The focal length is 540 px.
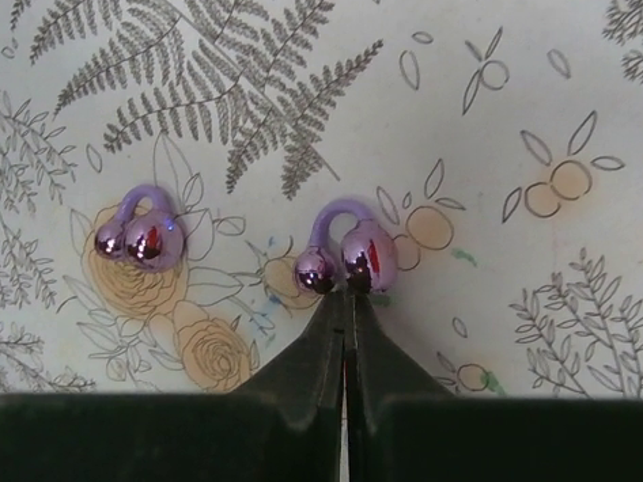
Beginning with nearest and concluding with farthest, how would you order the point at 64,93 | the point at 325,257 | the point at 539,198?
1. the point at 539,198
2. the point at 325,257
3. the point at 64,93

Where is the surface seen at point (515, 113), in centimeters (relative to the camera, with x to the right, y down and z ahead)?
(4.7, -3.1, 12.7)

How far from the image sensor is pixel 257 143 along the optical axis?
154mm

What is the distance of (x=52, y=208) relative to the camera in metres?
0.186

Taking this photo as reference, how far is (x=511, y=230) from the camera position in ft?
0.436

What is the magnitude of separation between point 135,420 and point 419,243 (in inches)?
4.54

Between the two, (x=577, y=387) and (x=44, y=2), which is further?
(x=44, y=2)

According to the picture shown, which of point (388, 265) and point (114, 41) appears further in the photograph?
point (114, 41)

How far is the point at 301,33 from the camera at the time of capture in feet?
0.467

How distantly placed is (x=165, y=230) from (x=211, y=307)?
0.029 metres

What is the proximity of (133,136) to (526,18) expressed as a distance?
0.118 metres

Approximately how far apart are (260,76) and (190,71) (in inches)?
0.89

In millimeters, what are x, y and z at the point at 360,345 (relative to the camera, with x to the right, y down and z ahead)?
(8, 20, 101)

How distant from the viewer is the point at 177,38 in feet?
0.512

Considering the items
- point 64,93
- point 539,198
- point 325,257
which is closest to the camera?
point 539,198

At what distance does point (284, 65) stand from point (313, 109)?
1.4 cm

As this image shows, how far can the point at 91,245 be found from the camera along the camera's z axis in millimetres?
183

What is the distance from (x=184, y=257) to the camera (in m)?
0.171

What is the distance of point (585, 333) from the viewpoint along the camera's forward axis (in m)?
0.132

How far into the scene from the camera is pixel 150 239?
158mm

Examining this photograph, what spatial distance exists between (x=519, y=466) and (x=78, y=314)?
7.43 inches

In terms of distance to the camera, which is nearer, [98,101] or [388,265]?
[388,265]

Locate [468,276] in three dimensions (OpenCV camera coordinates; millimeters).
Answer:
(39, 9, 139)
